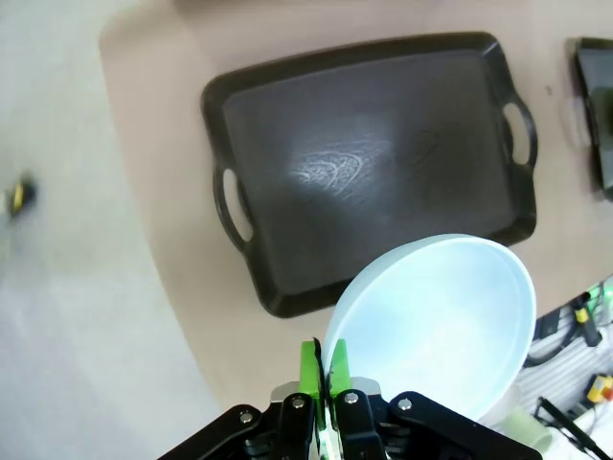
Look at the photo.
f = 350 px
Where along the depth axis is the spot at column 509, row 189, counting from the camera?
around 467 millimeters

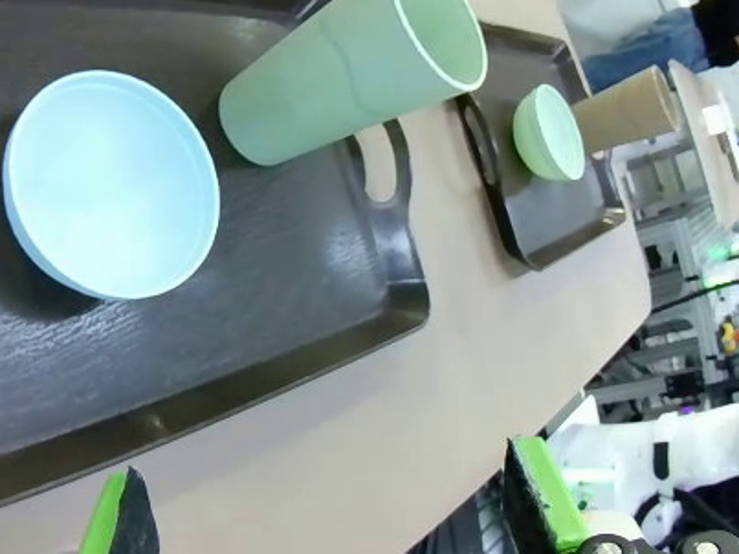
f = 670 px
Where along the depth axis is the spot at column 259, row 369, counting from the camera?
around 433 millimeters

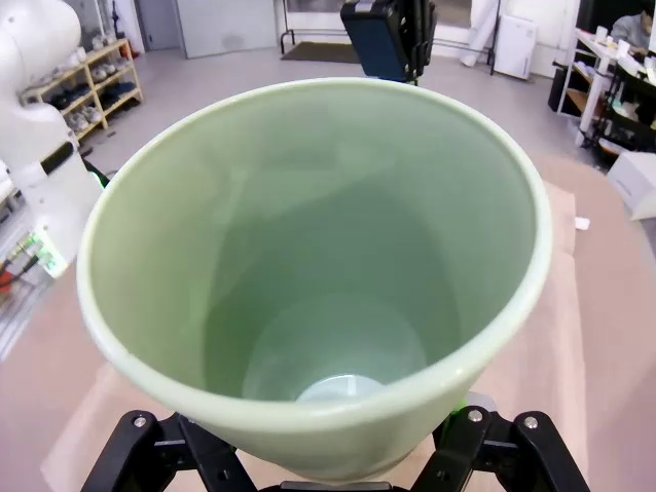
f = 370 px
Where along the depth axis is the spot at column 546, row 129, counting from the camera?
around 2209 millimeters

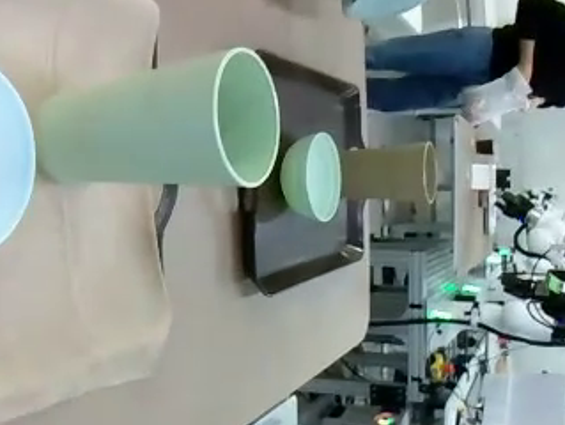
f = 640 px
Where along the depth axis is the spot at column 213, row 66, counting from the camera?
around 389 millimeters

